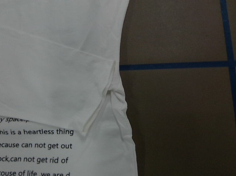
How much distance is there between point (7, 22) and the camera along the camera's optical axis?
0.340m

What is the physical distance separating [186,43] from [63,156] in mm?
275

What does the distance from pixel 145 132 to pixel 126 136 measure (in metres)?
0.031

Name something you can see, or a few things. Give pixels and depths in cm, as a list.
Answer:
- cuff (97, 105): 28.0 cm

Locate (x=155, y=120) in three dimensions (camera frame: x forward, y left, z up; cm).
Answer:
(27.2, -5.8, -5.1)

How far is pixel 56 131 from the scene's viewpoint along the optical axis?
0.932 ft

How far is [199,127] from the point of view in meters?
0.263

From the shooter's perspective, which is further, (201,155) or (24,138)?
(24,138)

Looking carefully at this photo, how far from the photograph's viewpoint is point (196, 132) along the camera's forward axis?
26.2 centimetres

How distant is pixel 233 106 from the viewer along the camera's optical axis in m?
0.264

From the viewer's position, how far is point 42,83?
0.303m

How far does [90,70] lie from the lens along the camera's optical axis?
0.296m

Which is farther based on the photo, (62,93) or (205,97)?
(62,93)

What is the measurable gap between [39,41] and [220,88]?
0.322 meters

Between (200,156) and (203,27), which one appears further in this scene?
(203,27)

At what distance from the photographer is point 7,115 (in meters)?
0.298

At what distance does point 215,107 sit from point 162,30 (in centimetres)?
15.4

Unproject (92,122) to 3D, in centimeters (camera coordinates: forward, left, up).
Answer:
(27.8, 4.1, -5.5)
